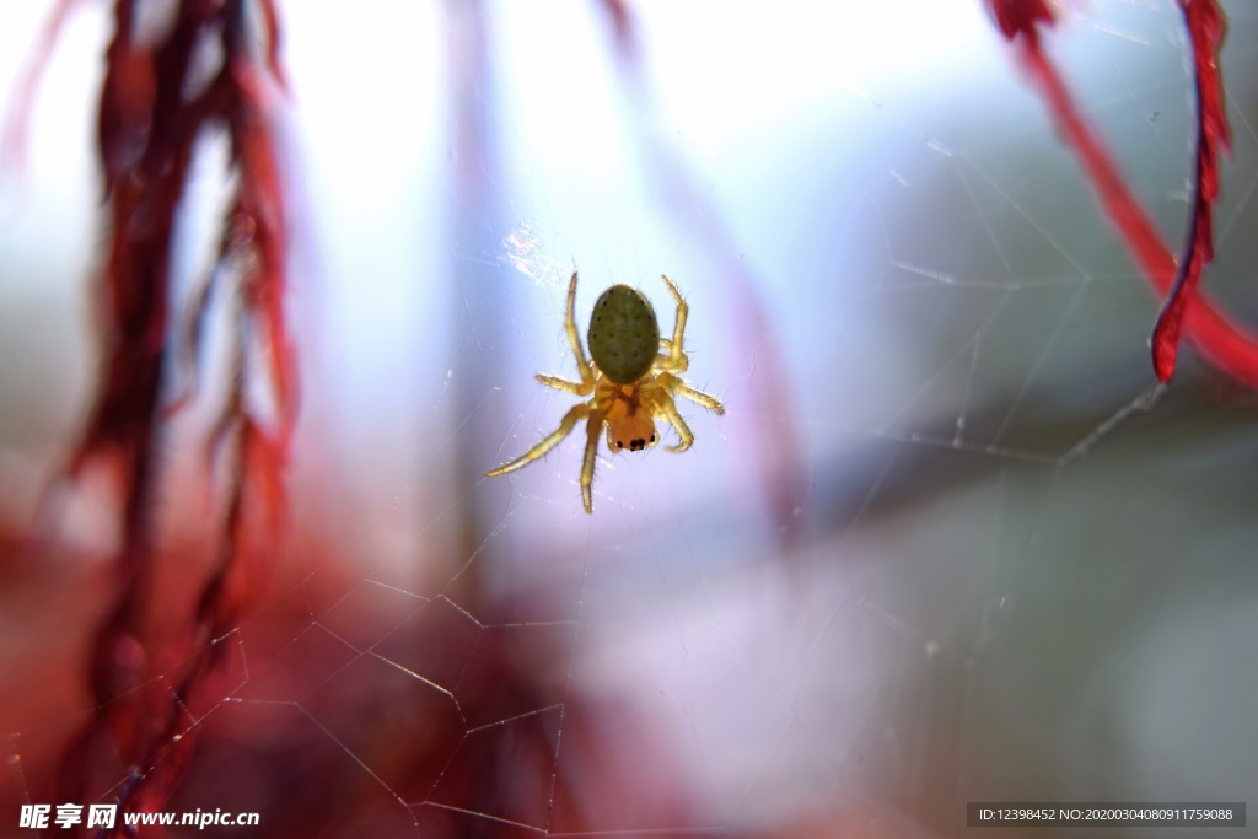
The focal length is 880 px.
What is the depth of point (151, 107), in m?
0.02
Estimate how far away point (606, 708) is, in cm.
3.6
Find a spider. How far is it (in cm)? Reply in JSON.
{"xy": [622, 380], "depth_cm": 4.0}
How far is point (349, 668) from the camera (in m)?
0.03
